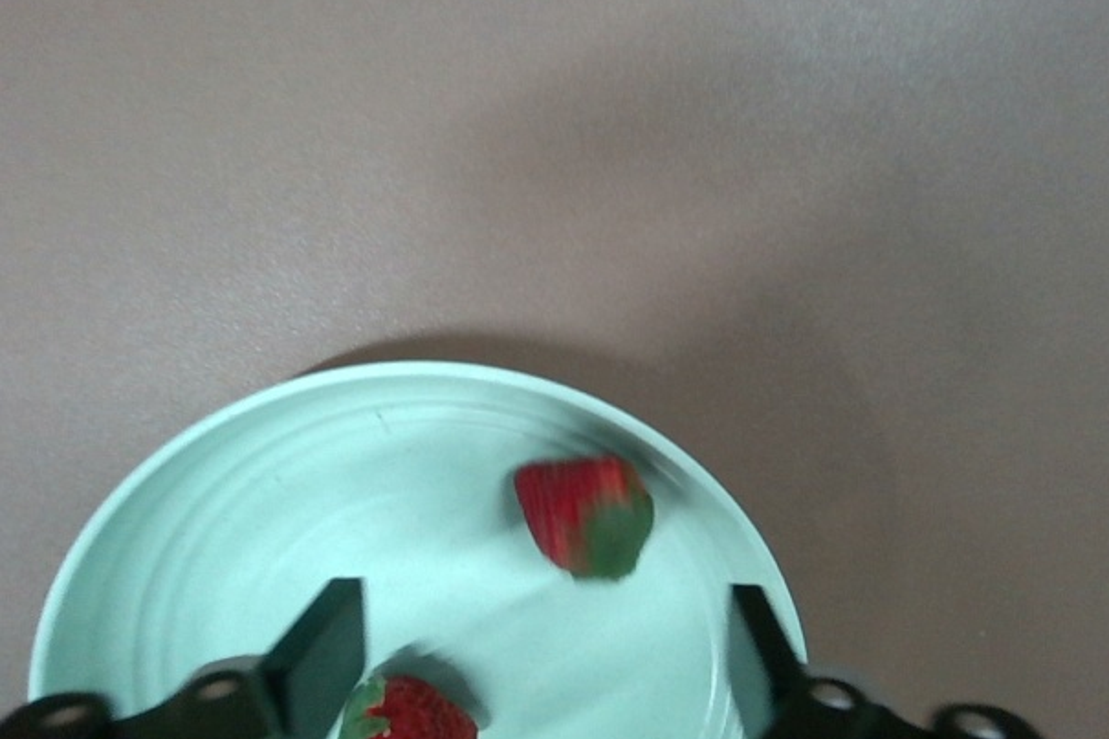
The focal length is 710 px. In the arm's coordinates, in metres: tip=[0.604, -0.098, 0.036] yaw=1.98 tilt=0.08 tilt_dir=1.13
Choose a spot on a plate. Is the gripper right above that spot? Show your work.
Plate: pixel (184, 521)
Spot straight below the gripper: (548, 568)
Error right in the image ≈ -0.093 m
Error up in the image ≈ 0.021 m
Image right, in the arm's axes = (cos(yaw), sin(yaw)) = (cos(1.98), sin(1.98)) = (-0.398, 0.917)
Image up, in the arm's axes = (-sin(yaw), cos(yaw)) = (-0.917, -0.398)
Move = error right × image right + error up × image up = -0.093 × (-0.398, 0.917) + 0.021 × (-0.917, -0.398) = (0.018, -0.094) m
Goal = tip + move = (0.604, -0.098) + (0.018, -0.094) = (0.622, -0.192) m
Distance to move = √(0.018² + (-0.094)²) = 0.096 m
Lined up (within 0.02 m)? 0.096 ≥ 0.02, so no
